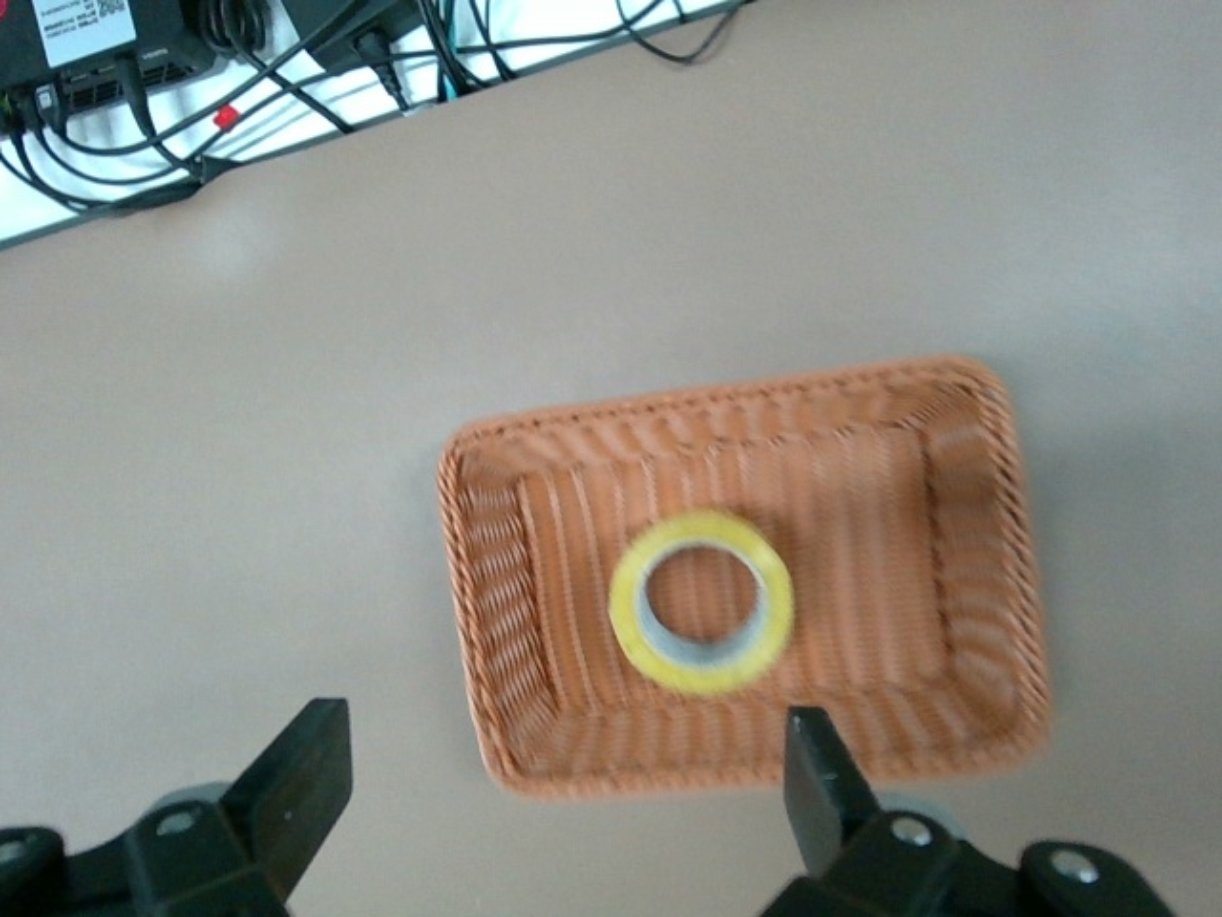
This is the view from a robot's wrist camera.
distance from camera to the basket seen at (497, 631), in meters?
It's about 0.491 meters away.
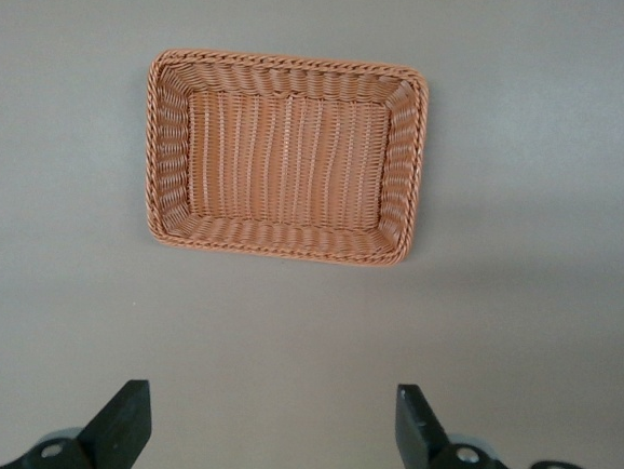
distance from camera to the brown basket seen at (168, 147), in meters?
It's about 0.555 meters away.
